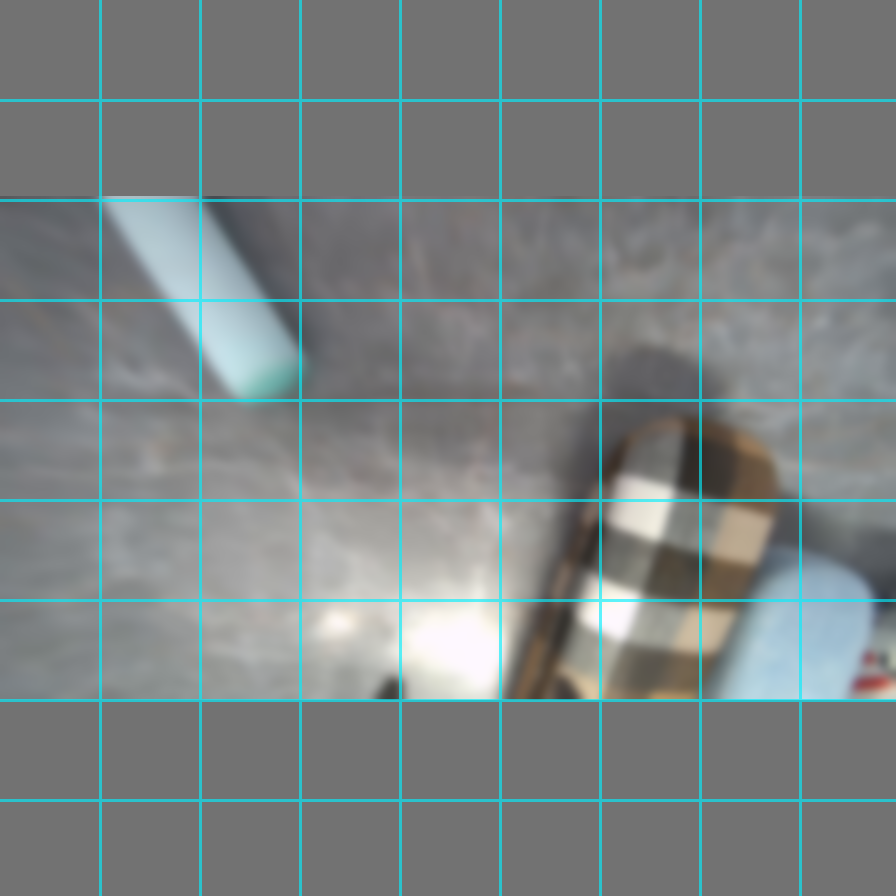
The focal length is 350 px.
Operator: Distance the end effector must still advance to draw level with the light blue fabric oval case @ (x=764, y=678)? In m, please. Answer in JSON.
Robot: {"estimate_m": 0.023}
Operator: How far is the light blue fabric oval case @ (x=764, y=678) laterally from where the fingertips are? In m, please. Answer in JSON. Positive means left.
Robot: {"left_m": -0.107}
